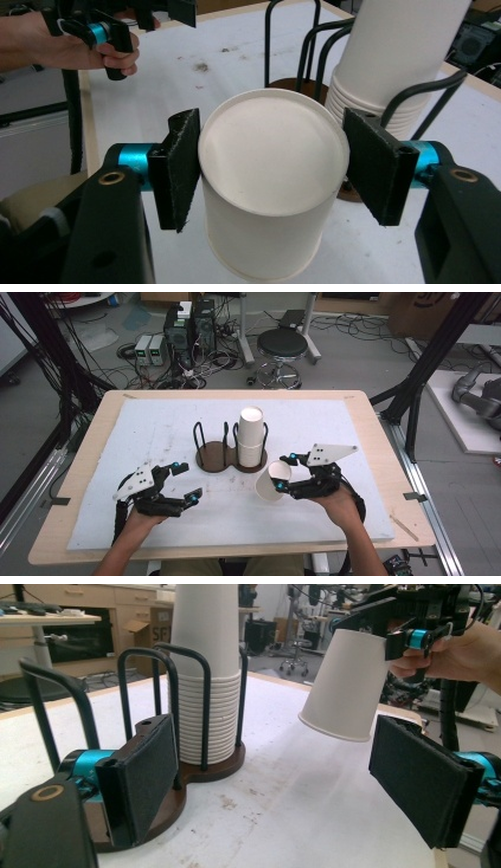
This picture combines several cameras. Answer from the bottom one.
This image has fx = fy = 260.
In reality, the held cup at (345, 683) is 0.061 m wide.
In real life, the held cup at (345, 683) is about 0.096 m long.
The depth of the held cup at (345, 683) is 0.235 m.
